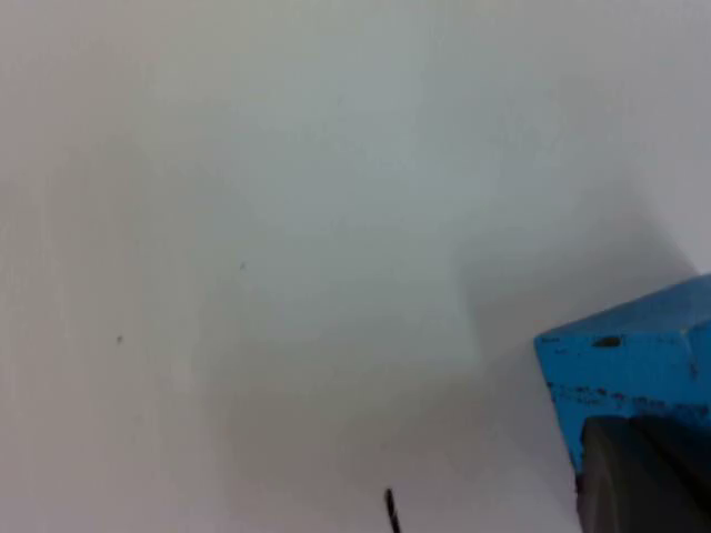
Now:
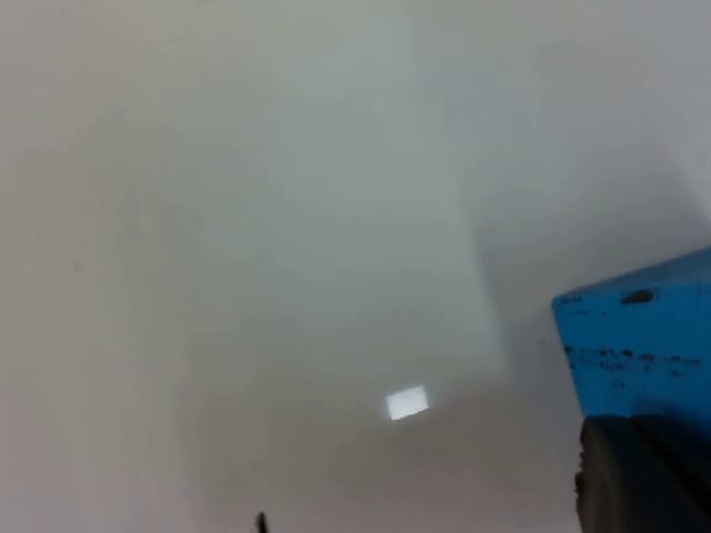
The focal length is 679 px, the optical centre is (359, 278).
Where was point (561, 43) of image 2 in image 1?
[658, 78]
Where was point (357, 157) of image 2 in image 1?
[478, 170]
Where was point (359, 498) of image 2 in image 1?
[473, 473]
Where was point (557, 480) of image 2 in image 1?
hidden
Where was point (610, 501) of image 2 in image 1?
on the gripper
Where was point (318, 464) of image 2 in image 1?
[439, 441]
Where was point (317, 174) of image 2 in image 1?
[444, 184]
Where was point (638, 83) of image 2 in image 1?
out of view
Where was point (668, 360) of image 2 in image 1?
moved
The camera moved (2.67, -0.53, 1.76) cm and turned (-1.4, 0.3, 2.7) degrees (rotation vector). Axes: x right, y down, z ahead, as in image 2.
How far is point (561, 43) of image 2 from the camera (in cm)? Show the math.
Same point in image 1: (658, 78)
Lens distortion: small
Corrected for the turn = (658, 78) rotated by (1.4, -0.3, -2.7) degrees = (646, 46)
Shift in x = 646 − 561 = 85 px
Pixels from centre = 646 − 359 = 287 px
Depth = (focal length × move right − pixels from centre × move ahead) / shift = (679 × 2.67 − 287 × 1.76) / 85 = (1812.93 − 505.12) / 85 = 1307.81 / 85 = 15.4 cm
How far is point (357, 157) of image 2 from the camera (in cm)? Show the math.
Same point in image 1: (478, 170)
Lens distortion: small
Corrected for the turn = (478, 170) rotated by (1.4, -0.3, -2.7) degrees = (469, 148)
Shift in x = 469 − 357 = 112 px
Pixels from centre = 469 − 359 = 110 px
Depth = (focal length × move right − pixels from centre × move ahead) / shift = (679 × 2.67 − 110 × 1.76) / 112 = (1812.93 − 193.6) / 112 = 1619.33 / 112 = 14.5 cm
